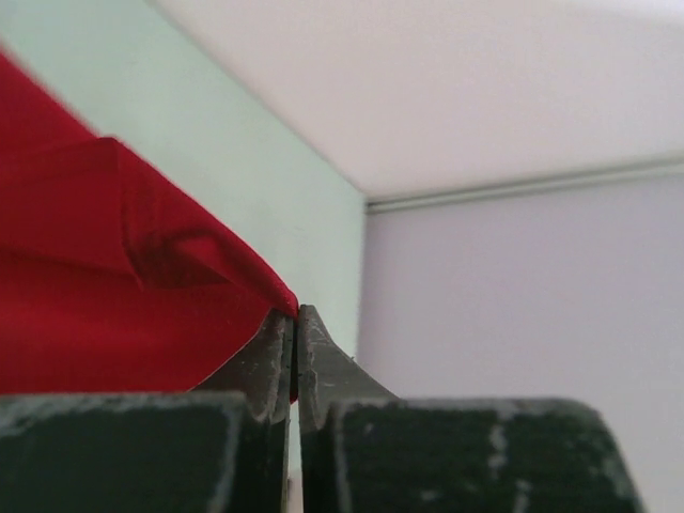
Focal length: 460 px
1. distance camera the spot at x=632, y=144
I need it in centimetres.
76.6 centimetres
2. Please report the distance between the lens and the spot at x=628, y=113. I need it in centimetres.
69.3 centimetres
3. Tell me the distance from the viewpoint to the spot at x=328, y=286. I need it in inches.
33.1 inches
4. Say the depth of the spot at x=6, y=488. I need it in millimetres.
28 millimetres
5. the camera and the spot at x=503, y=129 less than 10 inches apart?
no
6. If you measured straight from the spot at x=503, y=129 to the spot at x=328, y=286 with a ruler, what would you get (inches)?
15.4 inches
